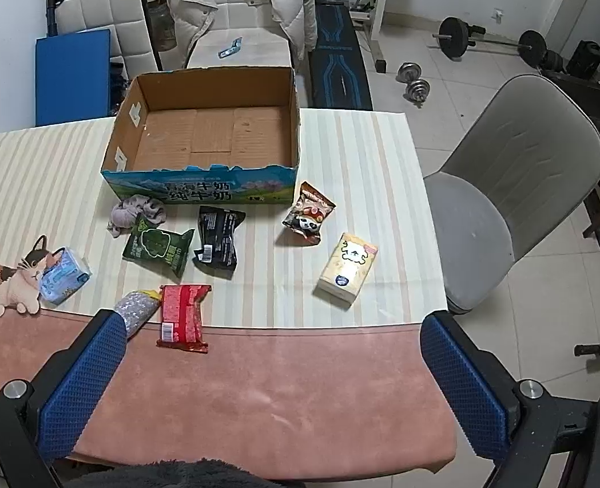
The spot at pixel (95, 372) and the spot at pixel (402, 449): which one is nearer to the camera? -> The spot at pixel (95, 372).
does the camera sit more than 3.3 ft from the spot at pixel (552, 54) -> Yes.
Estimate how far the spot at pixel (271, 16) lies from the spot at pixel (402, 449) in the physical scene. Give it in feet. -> About 5.0 ft.
